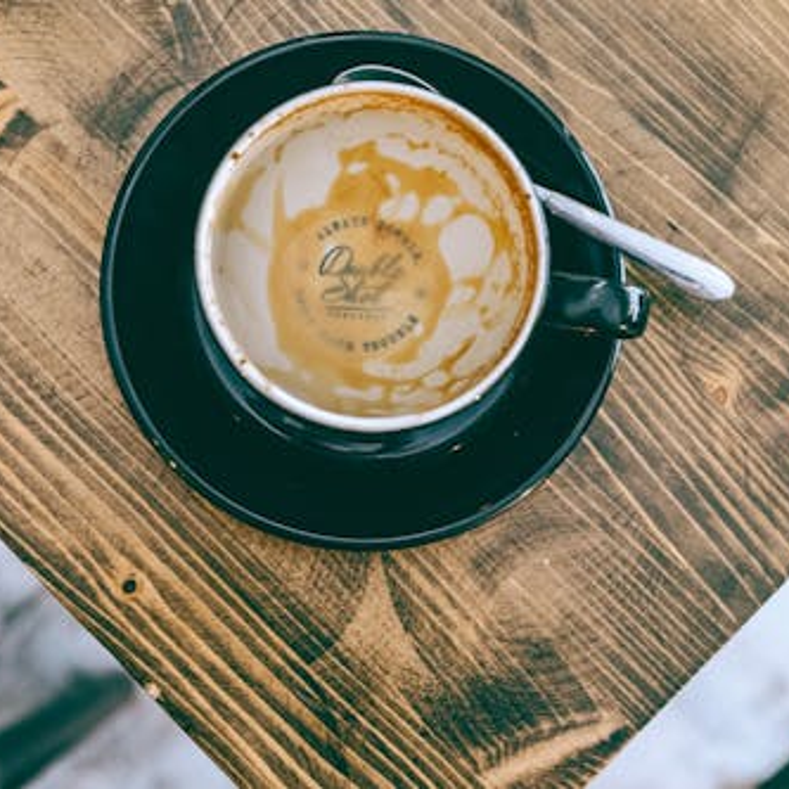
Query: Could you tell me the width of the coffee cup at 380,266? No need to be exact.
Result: Approximately 10 cm.
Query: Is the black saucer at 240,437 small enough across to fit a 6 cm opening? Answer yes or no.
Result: No.
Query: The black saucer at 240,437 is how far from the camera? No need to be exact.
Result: Approximately 40 cm.
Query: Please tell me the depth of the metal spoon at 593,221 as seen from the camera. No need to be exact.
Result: Approximately 39 cm.
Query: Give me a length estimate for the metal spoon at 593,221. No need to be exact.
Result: Approximately 13 cm.
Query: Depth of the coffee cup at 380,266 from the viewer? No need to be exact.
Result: Approximately 40 cm.
